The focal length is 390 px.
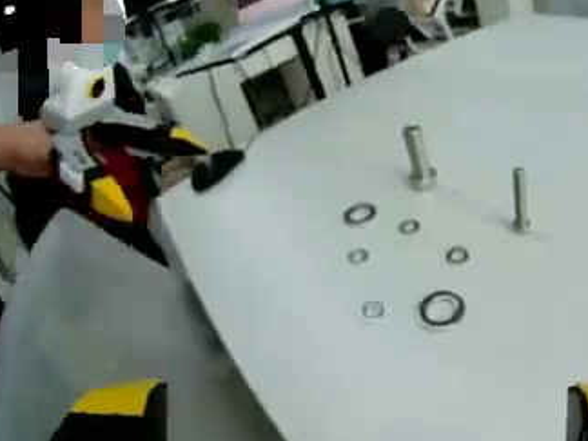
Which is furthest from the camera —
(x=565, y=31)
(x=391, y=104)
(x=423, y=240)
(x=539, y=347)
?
(x=565, y=31)

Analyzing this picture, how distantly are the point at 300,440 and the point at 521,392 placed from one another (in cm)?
13.8

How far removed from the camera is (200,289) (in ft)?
1.258

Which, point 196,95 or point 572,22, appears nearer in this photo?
point 572,22

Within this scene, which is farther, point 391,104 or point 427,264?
point 391,104

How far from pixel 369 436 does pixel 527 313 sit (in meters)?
0.131

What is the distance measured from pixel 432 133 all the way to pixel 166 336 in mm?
386

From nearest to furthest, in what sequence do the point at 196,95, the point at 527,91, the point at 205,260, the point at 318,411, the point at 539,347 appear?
the point at 539,347
the point at 318,411
the point at 205,260
the point at 527,91
the point at 196,95

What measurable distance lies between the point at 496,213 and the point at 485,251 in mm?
47

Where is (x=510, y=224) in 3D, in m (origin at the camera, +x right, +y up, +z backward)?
(0.179, -0.003, -0.284)

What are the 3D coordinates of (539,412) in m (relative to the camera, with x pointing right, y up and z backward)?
(0.133, -0.109, -0.163)

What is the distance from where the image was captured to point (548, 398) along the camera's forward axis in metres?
0.166

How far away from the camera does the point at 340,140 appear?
0.531 meters

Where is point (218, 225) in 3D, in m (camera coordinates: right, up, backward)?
(-0.093, -0.007, -0.470)

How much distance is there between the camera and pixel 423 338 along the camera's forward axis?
0.785 feet

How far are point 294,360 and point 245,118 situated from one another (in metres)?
2.283

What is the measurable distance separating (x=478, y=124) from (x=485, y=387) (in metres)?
0.345

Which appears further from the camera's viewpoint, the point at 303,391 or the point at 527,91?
the point at 527,91

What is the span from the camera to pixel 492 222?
0.294m

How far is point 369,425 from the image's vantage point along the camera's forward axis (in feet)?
0.676

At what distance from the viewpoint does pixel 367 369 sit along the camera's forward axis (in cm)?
23.9

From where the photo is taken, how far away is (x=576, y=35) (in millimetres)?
586

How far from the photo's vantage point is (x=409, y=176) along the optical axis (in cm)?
39.3
